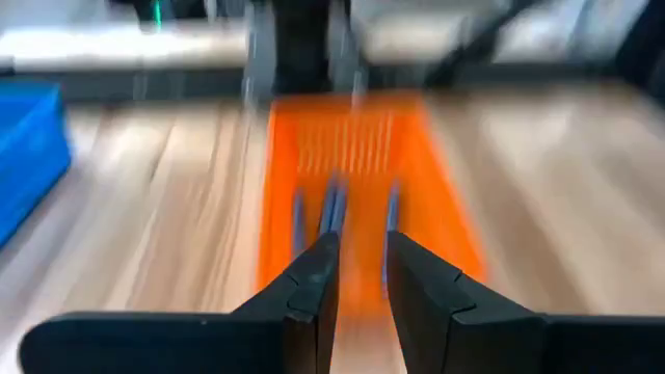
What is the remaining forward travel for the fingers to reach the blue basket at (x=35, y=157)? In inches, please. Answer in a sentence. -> The forward distance from the fingertips along the approach axis to the blue basket at (x=35, y=157) is 6 in.
